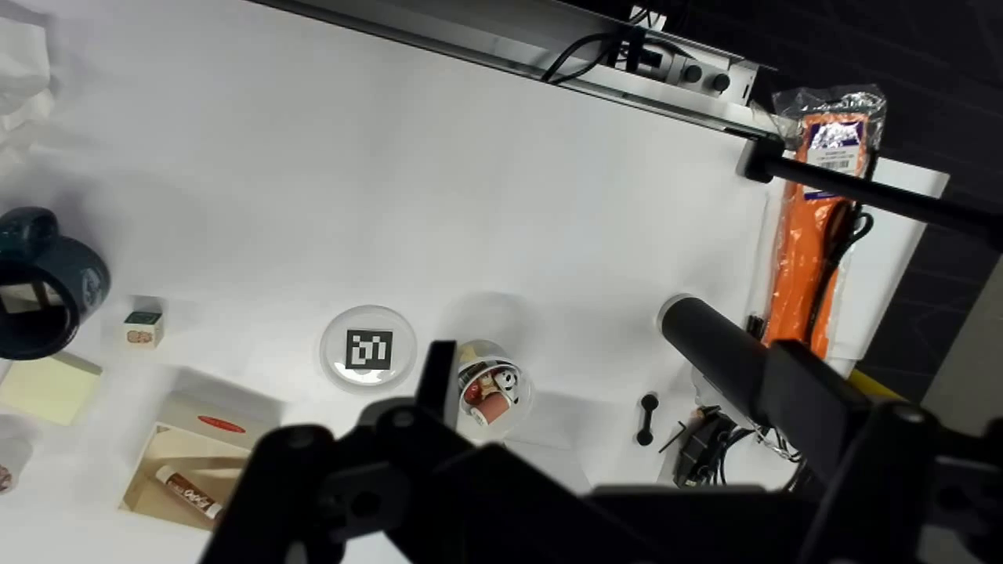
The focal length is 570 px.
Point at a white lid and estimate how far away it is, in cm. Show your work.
Position in the image: (367, 341)
Edge pixels: (320, 354), (415, 342)
Size in pixels = sqrt((415 - 320)^2 + (354 - 342)^2) = 96 px
Physical size ≈ 11.7 cm
Distance from the camera = focal length * physical size / size in pixels = 570 * 11.7 / 96 = 69.5 cm
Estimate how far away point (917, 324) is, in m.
2.269
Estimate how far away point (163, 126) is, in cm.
58.3
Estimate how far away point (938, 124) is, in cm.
189.0
